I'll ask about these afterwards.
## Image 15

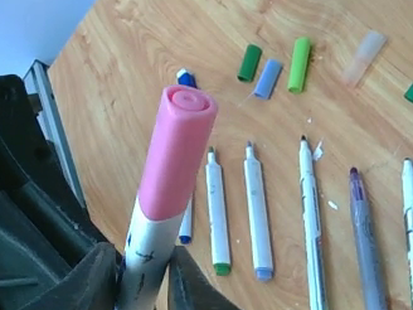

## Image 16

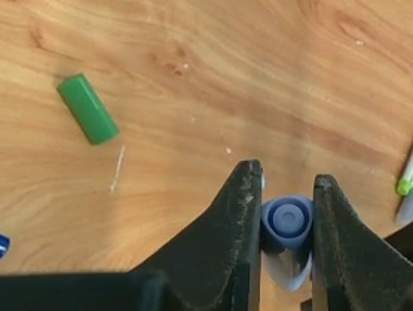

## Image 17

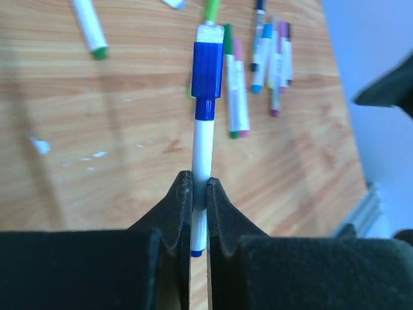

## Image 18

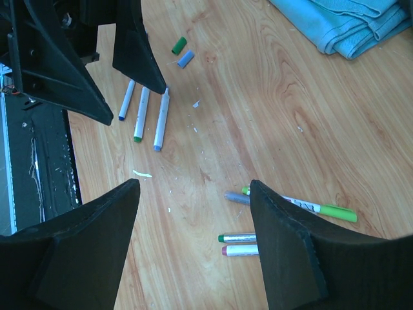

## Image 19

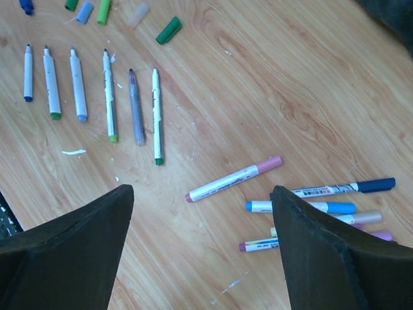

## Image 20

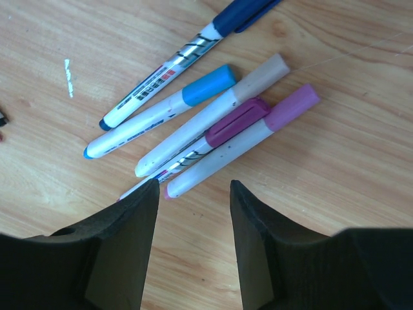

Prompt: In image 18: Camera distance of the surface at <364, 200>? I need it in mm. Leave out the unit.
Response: 311

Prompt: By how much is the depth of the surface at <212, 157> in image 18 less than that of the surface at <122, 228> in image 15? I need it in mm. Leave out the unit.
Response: 104

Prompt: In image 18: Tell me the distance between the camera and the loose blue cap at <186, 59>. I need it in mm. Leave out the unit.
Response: 415

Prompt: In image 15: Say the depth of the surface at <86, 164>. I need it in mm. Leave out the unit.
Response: 565

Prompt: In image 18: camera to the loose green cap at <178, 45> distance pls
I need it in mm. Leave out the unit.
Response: 424

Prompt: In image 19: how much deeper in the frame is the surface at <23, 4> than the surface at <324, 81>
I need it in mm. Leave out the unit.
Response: 62

